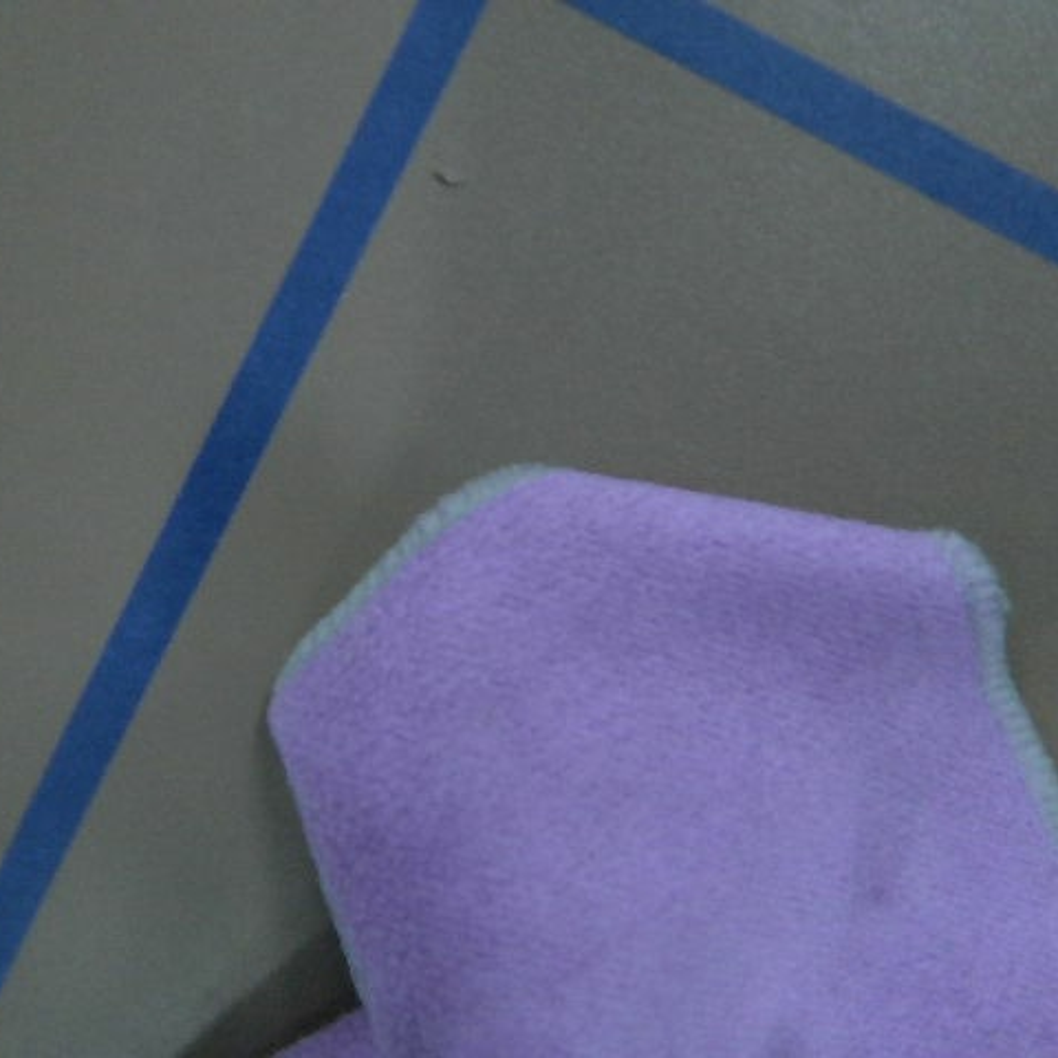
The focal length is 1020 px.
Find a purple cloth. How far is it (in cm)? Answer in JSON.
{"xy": [668, 772], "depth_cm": 16.4}
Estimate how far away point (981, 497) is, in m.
0.170
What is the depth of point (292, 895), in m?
0.186
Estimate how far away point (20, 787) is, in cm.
18.5
